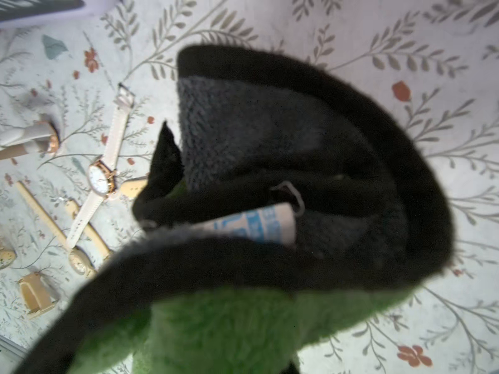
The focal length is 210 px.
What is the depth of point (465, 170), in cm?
10.5
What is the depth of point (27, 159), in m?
0.250
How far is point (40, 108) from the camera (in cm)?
21.3
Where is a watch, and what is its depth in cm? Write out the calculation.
Location: (103, 168)
Opposite edges: (91, 164), (115, 172)
Apparent size = √((115 - 91)² + (172 - 164)²) = 25 px
True size ≈ 2.4 cm
Depth = focal length · true size / apparent size = 210 · 2.4 / 25 = 20.2 cm
